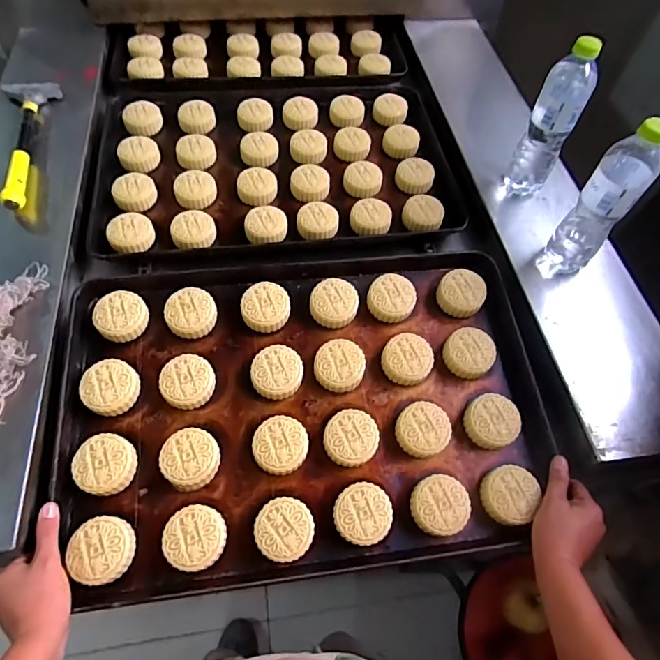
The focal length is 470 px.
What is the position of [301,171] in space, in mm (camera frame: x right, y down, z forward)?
(-49, -270, 793)

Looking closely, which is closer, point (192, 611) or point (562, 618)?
point (562, 618)

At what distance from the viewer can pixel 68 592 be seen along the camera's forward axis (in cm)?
46.8

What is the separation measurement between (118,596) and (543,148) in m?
0.794

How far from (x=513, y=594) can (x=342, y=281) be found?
2.083ft

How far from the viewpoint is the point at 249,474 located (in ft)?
1.859

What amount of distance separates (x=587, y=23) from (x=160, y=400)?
5.714 feet

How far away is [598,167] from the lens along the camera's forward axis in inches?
22.52

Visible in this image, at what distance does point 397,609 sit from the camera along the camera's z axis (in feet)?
4.093

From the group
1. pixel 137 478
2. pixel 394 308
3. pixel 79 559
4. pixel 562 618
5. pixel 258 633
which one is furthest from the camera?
pixel 258 633

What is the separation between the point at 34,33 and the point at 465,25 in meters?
0.922

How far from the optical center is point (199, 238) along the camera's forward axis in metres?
0.717

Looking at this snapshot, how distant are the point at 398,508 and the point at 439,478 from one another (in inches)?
2.46

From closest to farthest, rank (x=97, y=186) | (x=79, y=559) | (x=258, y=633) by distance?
(x=79, y=559)
(x=97, y=186)
(x=258, y=633)

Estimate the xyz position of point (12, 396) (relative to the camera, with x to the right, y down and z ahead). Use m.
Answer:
(-0.383, 0.080, 0.562)

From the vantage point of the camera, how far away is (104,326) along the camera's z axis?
2.002 ft

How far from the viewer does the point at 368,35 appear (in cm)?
101.4

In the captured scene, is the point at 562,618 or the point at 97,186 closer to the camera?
the point at 562,618

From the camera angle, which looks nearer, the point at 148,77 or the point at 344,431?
the point at 344,431

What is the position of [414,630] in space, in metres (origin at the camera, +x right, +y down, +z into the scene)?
(0.222, 0.785, 1.219)

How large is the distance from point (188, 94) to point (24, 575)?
82.1 centimetres

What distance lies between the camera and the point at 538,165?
0.713 m

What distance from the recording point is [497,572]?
0.860 meters
